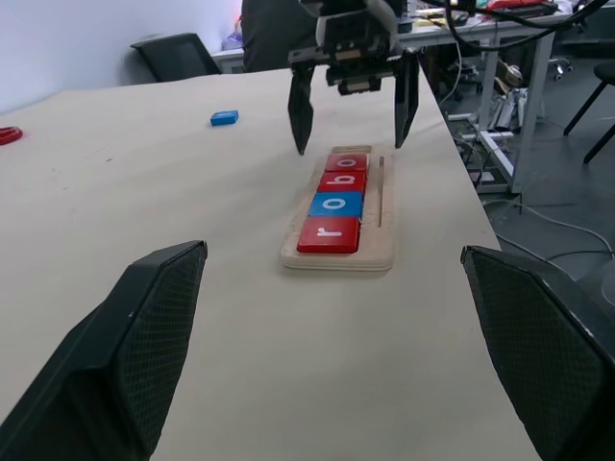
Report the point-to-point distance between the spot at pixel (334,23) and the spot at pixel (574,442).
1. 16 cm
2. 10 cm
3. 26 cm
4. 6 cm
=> 3
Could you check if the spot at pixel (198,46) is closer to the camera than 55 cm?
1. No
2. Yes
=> 1
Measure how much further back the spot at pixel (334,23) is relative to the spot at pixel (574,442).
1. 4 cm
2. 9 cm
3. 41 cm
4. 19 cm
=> 4
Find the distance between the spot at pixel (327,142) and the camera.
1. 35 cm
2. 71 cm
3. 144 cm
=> 1
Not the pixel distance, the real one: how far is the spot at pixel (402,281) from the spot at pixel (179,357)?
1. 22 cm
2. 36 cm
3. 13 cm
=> 3
